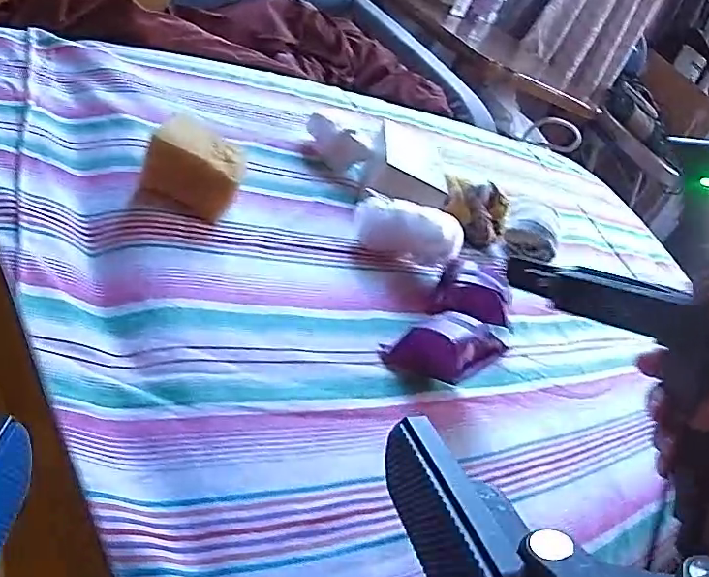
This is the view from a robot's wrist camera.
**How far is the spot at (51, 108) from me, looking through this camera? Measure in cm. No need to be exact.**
About 37 centimeters.

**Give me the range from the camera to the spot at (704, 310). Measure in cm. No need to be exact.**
I'd estimate 24 centimeters.

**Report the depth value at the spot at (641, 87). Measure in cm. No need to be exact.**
I'd estimate 213 centimeters.

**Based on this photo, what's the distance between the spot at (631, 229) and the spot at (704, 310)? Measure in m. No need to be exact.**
About 0.68 meters.

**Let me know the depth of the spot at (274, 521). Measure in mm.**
227 millimeters from the camera.

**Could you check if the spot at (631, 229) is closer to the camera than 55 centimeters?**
No.

